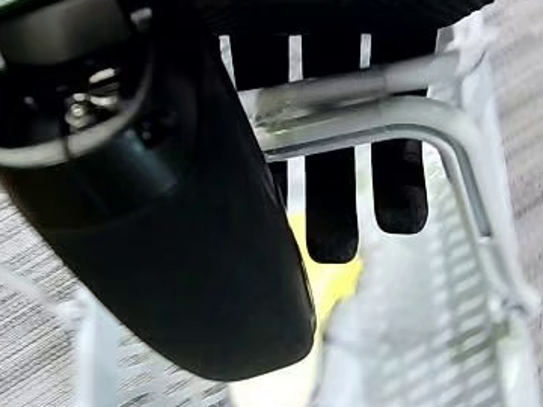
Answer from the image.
Input: Is the separation between point (83, 240) and the camera under 1 in? (Y/N)
Output: N
Input: point (5, 312) vs point (116, 234), which is further away
Reply in plain English.
Output: Point (5, 312) is farther.
Input: If you measured straight from point (116, 234) to point (112, 104) with a ruler, what would you get? Reply in plain English.
Output: About 0.6 in apart.
Input: Where along the depth axis is point (214, 320), counting from the camera? Reply in plain English.
Output: The depth is 2.8 in.
Input: What is the range offset of point (251, 333) behind point (148, 109)? Reply in plain English.
Output: Around 1.0 in deeper.
